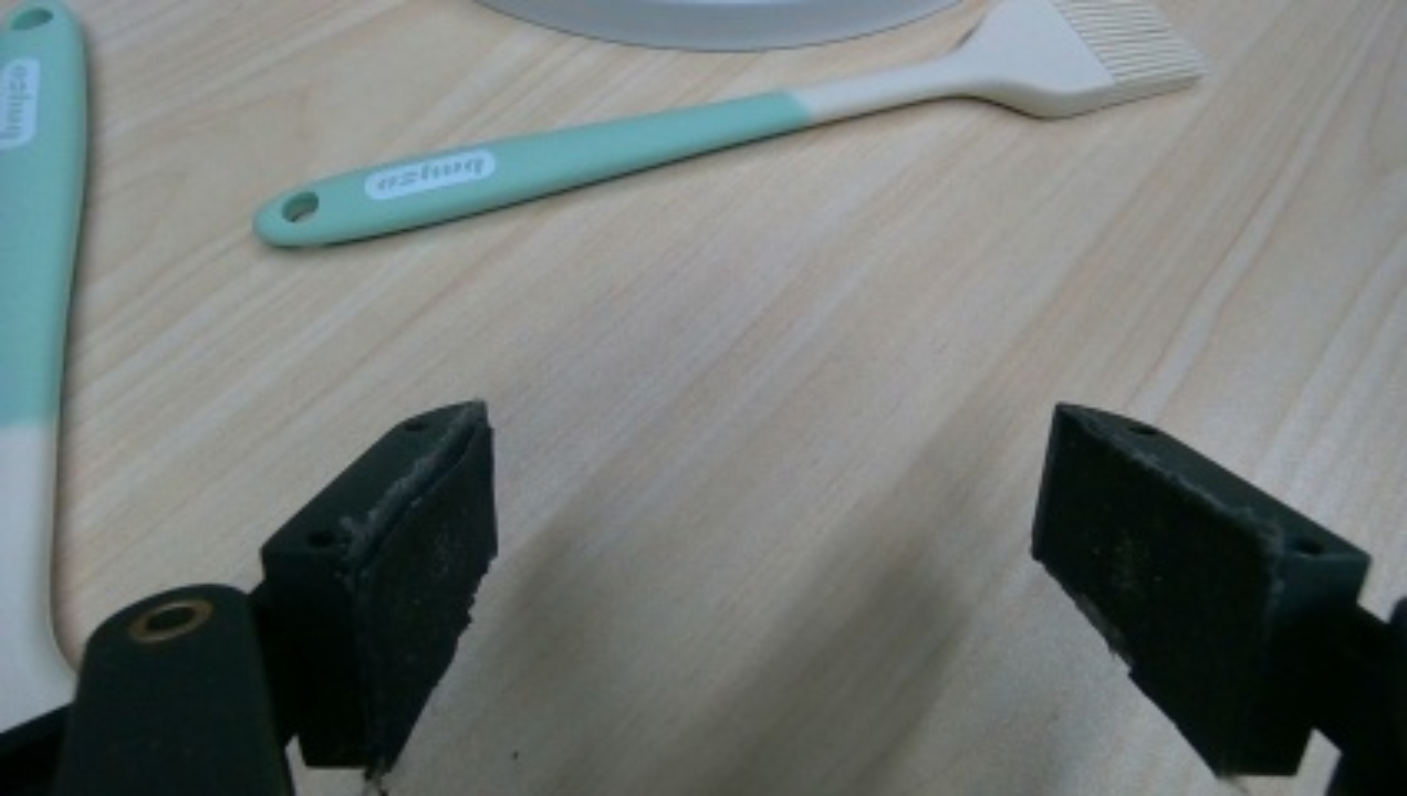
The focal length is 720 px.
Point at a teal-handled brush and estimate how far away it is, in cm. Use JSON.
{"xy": [1056, 58], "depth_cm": 15.5}
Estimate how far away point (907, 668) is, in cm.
10.9
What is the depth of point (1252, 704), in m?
0.064
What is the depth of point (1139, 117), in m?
0.160
